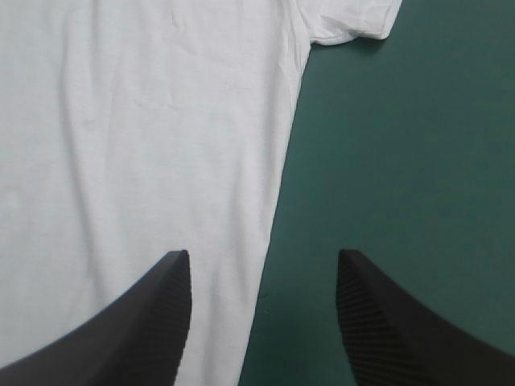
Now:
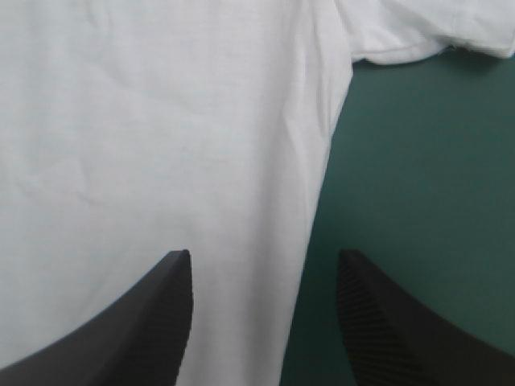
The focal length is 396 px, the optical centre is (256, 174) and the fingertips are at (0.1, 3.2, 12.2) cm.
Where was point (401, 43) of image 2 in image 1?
[332, 35]
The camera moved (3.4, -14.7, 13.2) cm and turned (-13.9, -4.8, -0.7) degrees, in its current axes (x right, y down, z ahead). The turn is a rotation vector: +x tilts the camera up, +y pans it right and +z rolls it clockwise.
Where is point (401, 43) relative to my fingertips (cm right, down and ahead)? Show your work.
In image 1: (332, 35)
Lens distortion: small
Corrected for the turn = (332, 35) rotated by (13.9, 4.8, 0.7) degrees = (382, -89)
Parallax in y = -89 - 43 = -132 px
Pixels from centre = -89 - 174 = -263 px
Depth = (focal length * move down - pixels from centre * move ahead) / parallax = (396 * (-14.7) - (-263) * 13.2) / (-132) = (-5821.2 - (-3471.6)) / (-132) = -2349.6 / (-132) = 17.8 cm
Right of the camera = (x - centre x) * depth / focal length = (401 - 256) * 17.8 / 396 = 6.5 cm
Down from the camera = (y - centre y) * depth / focal length = (43 - 174) * 17.8 / 396 = -5.9 cm
Offset = (right, down, depth) - fingertips = (6.5, -5.9, 17.8) - (0.1, 3.2, 12.2) = (6.4, -9.1, 5.6) cm
Between the fingers? no
